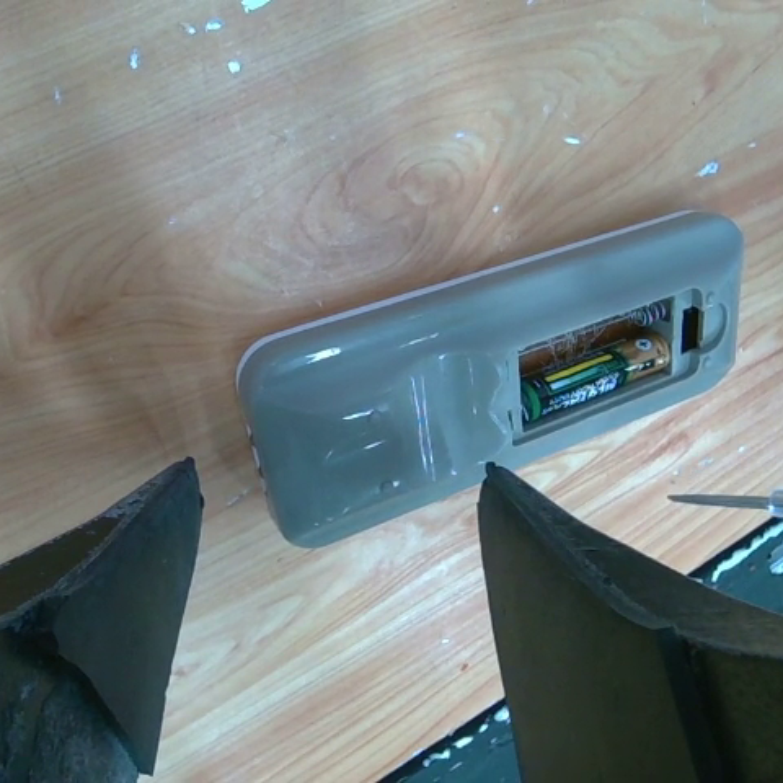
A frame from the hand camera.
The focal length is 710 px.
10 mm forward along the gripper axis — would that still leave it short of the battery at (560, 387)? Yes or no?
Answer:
Yes
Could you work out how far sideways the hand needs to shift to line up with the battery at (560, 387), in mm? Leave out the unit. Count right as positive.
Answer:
52
